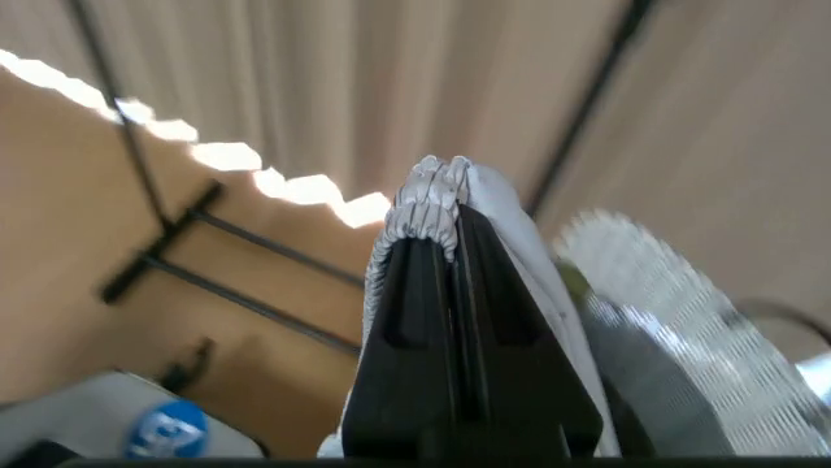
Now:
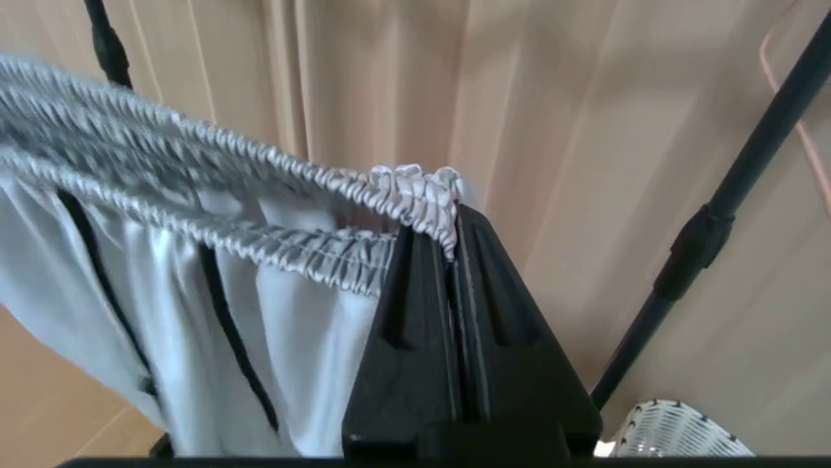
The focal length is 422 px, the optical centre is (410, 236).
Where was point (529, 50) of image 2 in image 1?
out of view
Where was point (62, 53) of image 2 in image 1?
out of view
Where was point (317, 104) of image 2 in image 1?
out of view
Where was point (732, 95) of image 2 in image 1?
out of view
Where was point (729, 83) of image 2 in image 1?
out of view
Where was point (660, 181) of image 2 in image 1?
out of view
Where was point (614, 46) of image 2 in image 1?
out of view
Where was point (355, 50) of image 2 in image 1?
out of view
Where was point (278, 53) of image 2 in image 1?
out of view
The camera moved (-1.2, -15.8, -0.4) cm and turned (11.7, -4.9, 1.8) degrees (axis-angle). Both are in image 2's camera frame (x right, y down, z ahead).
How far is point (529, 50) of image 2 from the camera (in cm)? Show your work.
Same point in image 1: out of view, so can't triangulate
Estimated depth: about 58.1 cm
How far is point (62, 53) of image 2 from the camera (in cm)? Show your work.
Same point in image 1: out of view, so can't triangulate
Estimated depth: about 84.7 cm
